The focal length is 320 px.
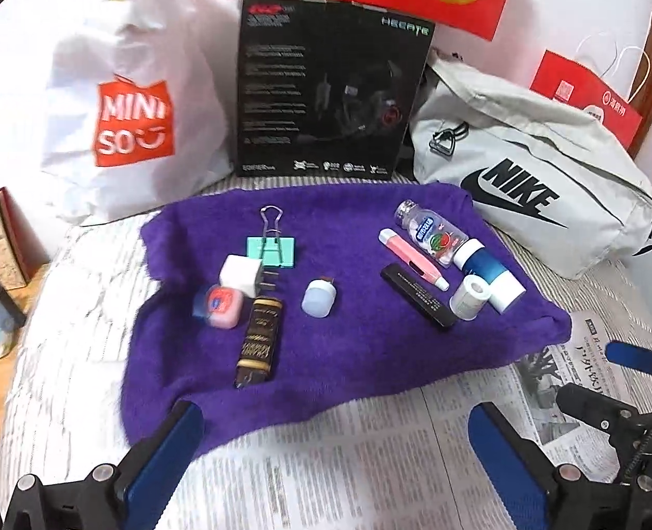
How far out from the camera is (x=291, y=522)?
146mm

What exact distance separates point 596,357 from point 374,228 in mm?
298

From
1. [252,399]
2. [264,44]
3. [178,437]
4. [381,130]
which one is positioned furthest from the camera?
[381,130]

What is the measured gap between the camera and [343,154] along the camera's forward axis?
394mm

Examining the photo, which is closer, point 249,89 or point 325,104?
point 249,89

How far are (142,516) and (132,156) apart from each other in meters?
0.301

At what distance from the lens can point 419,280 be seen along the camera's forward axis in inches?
11.61

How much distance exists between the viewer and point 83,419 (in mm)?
167

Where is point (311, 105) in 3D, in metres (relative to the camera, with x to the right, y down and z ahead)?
(-0.018, -0.187, 0.338)

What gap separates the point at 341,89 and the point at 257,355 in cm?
29.7

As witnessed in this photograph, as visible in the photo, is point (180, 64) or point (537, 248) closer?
point (180, 64)

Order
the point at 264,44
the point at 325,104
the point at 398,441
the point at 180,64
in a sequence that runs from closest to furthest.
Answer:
1. the point at 398,441
2. the point at 180,64
3. the point at 264,44
4. the point at 325,104

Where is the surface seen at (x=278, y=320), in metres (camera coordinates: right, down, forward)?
(-0.036, 0.041, 0.237)

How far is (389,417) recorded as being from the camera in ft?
0.667

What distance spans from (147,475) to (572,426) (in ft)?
1.051

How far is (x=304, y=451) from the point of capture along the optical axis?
0.596ft

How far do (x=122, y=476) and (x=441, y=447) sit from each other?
0.673ft

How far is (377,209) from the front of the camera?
351 mm

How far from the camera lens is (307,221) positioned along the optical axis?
0.331 meters

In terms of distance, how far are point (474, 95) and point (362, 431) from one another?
1.175 ft

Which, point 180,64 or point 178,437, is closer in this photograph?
point 178,437

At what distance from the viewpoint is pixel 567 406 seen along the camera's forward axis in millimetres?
129

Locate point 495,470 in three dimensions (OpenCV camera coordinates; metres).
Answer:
(0.053, 0.062, 0.073)
